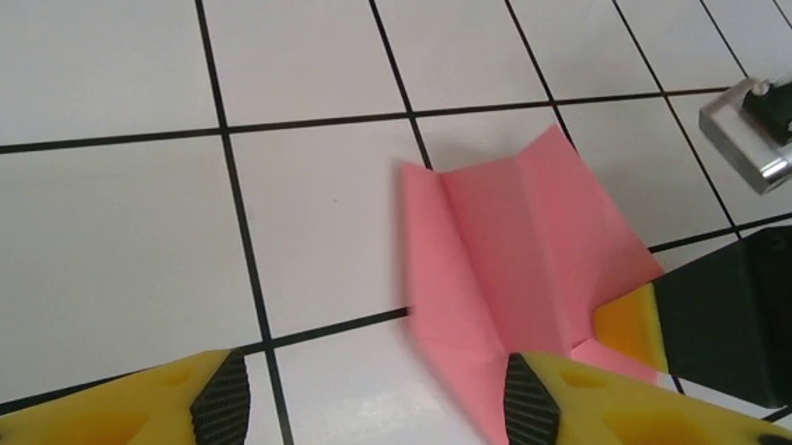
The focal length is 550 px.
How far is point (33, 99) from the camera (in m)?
0.235
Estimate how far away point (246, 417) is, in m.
0.094
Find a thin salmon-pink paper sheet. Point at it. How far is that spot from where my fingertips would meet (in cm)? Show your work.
Where the fingertips would meet: at (377, 376), depth ≈ 9.4 cm
Thin salmon-pink paper sheet: at (520, 246), depth ≈ 25.5 cm
Forward = object depth - fingertip depth = 25.5 - 9.4 = 16.1 cm
Right of the fingertips ≈ 6.9 cm
Down from the fingertips ≈ -0.2 cm
Distance = √(forward² + right² + down²) = √(16.1² + 6.9² + (-0.2)²) = 17.5 cm
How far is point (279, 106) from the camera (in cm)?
27.3
